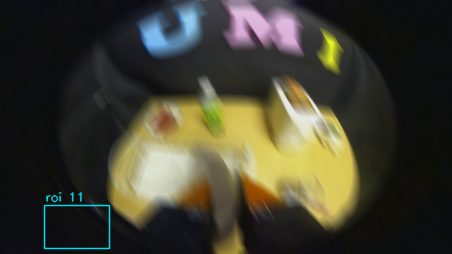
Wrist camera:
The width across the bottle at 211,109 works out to 5.6 centimetres.
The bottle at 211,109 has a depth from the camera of 32.3 centimetres.
